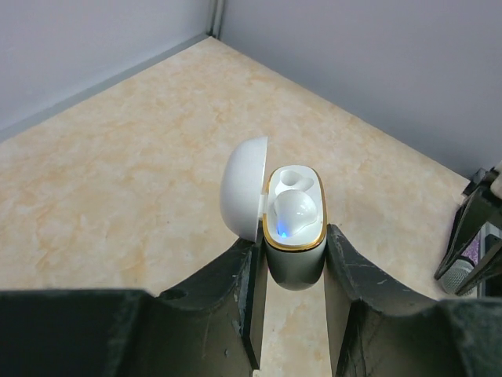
Query: The glossy white charging case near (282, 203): nearer than 0.08 metres to the end effector's fingertips? Yes or no?
Result: yes
